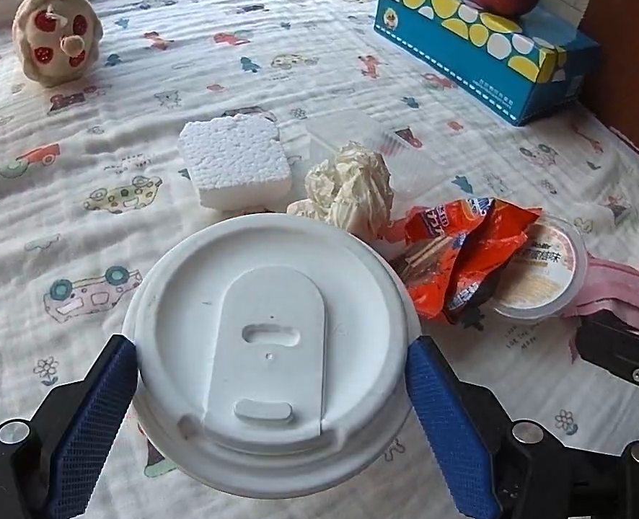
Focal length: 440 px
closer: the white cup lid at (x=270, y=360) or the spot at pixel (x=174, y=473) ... The white cup lid at (x=270, y=360)
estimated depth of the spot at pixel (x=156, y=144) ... 28.3 cm
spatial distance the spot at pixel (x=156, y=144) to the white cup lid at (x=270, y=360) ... 22.1 cm
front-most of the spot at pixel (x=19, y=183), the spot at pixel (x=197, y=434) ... The spot at pixel (x=197, y=434)
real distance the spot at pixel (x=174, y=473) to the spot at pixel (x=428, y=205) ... 22.2 cm
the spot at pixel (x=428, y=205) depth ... 29.0 cm
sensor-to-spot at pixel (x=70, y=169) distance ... 25.4 cm
